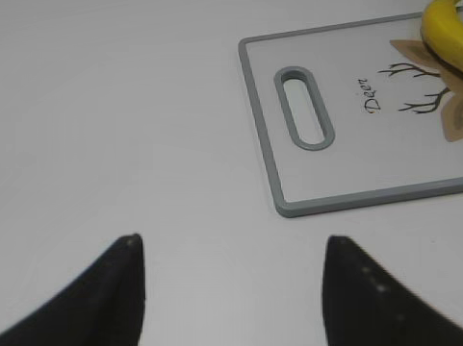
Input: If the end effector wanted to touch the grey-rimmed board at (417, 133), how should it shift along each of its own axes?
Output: 16.7 cm right, 6.4 cm down and 29.7 cm forward
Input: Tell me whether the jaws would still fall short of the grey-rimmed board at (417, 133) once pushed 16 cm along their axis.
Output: yes
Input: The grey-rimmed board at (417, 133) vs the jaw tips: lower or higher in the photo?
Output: higher
